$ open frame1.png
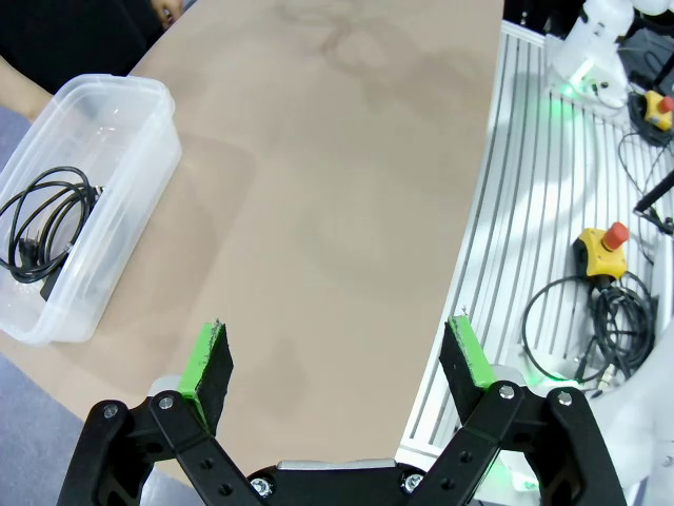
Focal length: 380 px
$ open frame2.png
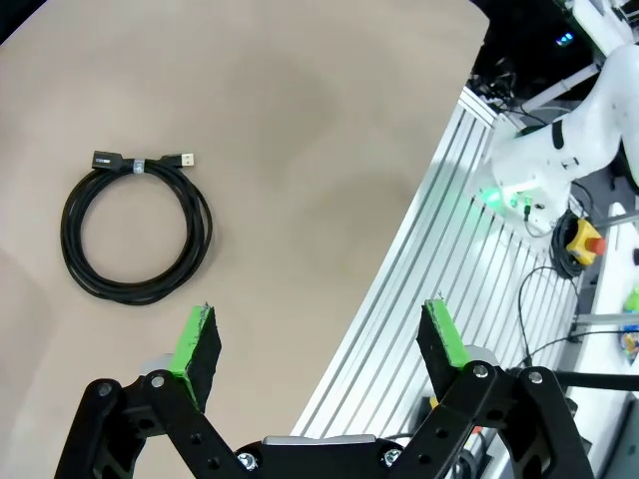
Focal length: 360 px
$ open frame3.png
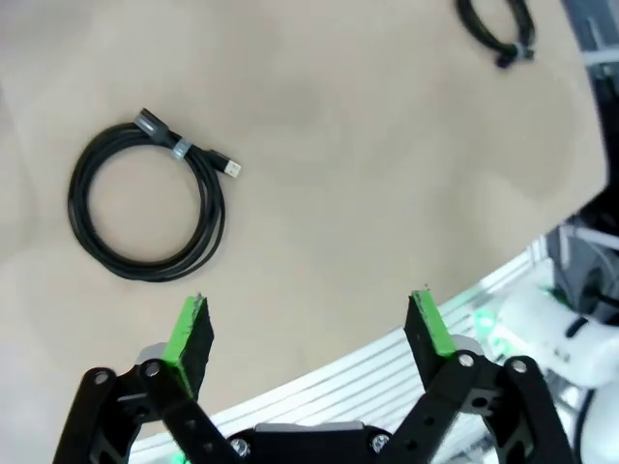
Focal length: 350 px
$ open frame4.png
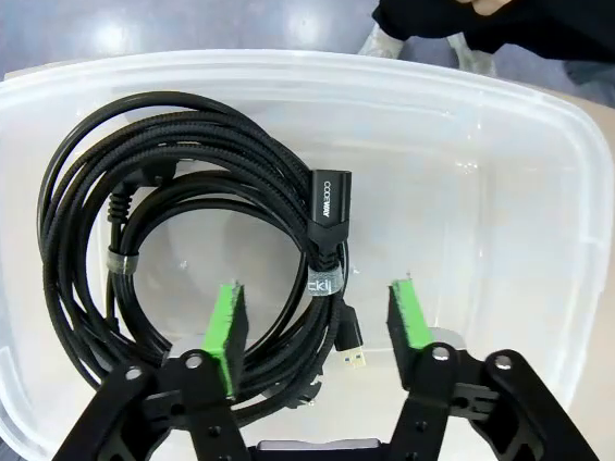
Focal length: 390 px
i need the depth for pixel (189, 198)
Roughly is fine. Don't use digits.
two hundred thirty-three millimetres
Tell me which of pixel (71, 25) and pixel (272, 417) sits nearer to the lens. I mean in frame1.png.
pixel (272, 417)
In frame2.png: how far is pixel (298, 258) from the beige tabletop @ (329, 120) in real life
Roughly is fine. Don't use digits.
one hundred seventy-one millimetres
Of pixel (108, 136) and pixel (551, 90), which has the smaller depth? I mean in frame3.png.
pixel (108, 136)
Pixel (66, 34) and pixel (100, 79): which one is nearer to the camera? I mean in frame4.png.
pixel (100, 79)
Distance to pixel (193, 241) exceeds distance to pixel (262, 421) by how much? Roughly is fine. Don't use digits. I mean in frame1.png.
sixty-eight millimetres
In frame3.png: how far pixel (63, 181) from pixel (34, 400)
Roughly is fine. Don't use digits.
two hundred eighty millimetres
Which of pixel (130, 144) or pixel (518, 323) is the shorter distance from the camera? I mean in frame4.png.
pixel (130, 144)
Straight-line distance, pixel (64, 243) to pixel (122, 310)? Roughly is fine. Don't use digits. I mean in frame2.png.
ninety millimetres
